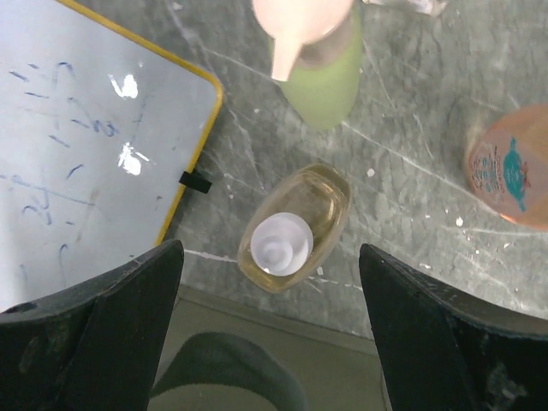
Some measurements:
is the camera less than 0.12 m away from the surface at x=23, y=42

No

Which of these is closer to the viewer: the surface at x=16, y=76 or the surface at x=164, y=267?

The surface at x=164, y=267

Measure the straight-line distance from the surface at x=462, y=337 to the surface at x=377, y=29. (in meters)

0.319 m

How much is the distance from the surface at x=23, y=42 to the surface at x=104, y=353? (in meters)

0.290 m

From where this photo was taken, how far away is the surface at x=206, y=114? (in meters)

0.326 m

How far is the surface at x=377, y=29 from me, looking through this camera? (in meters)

0.314 m

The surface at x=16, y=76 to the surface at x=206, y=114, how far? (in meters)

0.155 m

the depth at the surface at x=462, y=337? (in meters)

0.069 m

